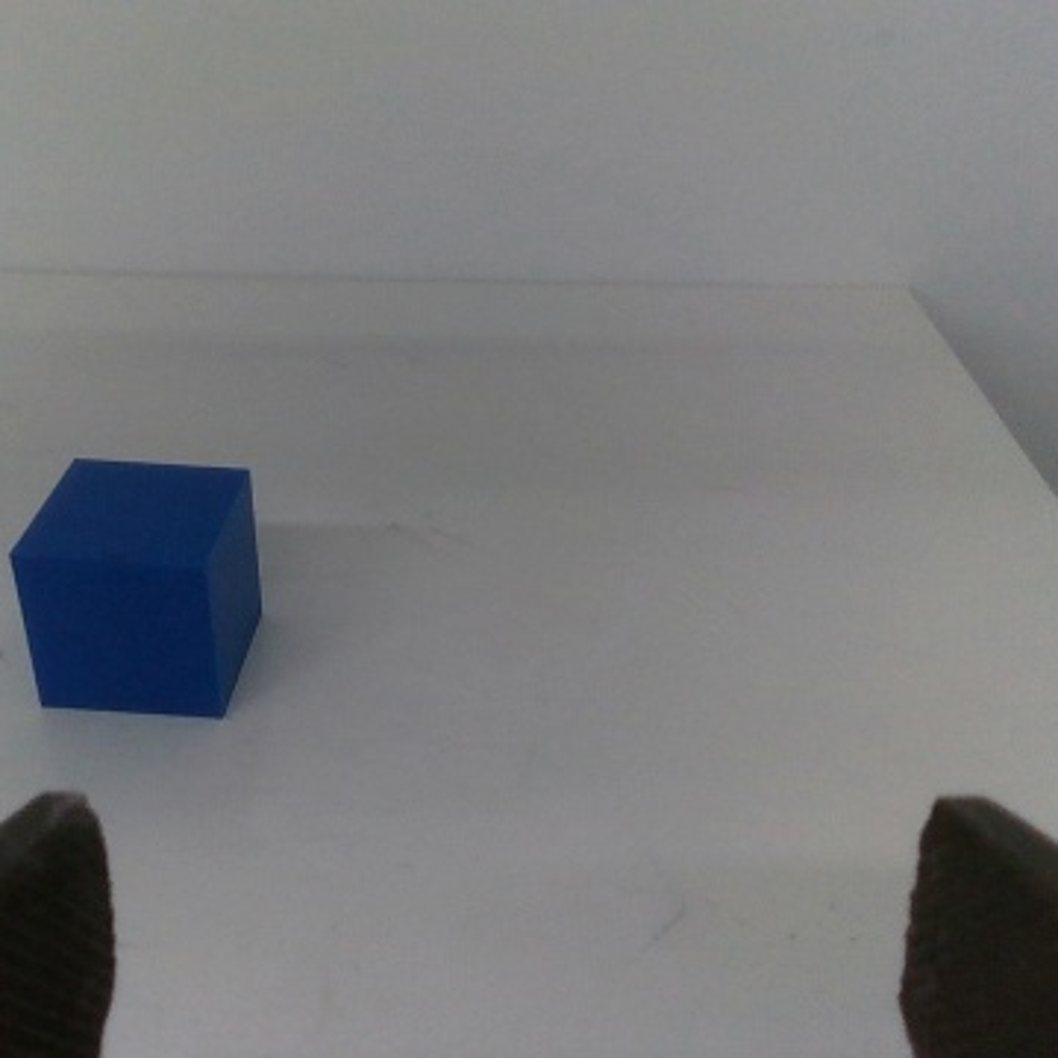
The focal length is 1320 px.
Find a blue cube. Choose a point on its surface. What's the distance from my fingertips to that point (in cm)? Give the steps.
Where the fingertips would meet: pixel (509, 894), depth ≈ 11.9 cm
Blue cube: pixel (136, 548), depth ≈ 34.0 cm
Ahead = object depth − fingertip depth = 34.0 − 11.9 = 22.1 cm
Right of the fingertips ≈ -8.2 cm
Down from the fingertips ≈ -2.9 cm
Total distance = √(ahead² + right² + down²) = √(22.1² + (-8.2)² + (-2.9)²) = 23.7 cm
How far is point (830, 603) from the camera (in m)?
0.41
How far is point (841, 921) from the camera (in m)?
0.30
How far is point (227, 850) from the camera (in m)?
0.32
